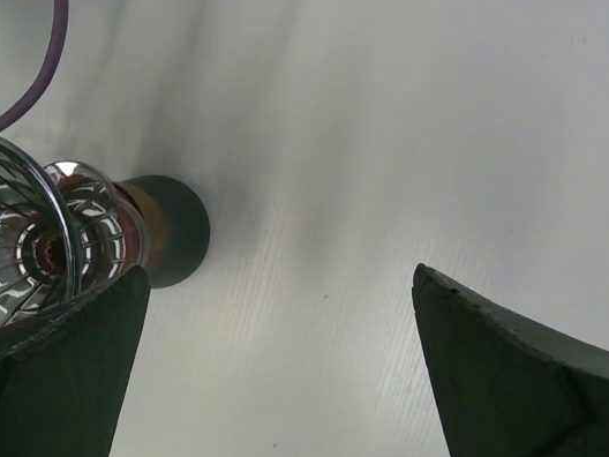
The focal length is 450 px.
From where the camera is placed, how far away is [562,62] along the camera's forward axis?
34.0cm

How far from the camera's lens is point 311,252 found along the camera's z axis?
0.358m

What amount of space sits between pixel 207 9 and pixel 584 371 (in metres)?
0.373

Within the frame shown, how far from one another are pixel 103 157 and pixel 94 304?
0.300 m

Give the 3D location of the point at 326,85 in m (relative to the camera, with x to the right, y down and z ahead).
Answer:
(0.018, -0.113, 0.354)

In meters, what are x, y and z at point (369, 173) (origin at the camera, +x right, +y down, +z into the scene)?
(0.051, -0.043, 0.353)

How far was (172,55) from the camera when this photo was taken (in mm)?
363

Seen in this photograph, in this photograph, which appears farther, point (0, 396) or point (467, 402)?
point (467, 402)

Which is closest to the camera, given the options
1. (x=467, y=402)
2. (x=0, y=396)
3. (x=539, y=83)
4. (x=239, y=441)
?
(x=0, y=396)

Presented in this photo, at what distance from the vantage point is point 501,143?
34.5cm

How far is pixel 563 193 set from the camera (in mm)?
343

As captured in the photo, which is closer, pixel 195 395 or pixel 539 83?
pixel 539 83

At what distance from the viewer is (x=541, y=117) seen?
13.48 inches

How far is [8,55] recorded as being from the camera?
37.4 cm

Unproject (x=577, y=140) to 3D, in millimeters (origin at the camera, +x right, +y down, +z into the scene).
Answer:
(205, -67, 341)

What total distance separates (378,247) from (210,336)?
6.02 inches

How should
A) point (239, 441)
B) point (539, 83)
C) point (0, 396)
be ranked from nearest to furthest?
point (0, 396) < point (539, 83) < point (239, 441)

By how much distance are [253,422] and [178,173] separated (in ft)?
0.690

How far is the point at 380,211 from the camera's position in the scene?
1.160 ft

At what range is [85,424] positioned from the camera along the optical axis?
0.335 ft

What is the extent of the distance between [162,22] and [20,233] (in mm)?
229

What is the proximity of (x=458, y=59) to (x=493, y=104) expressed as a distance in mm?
44
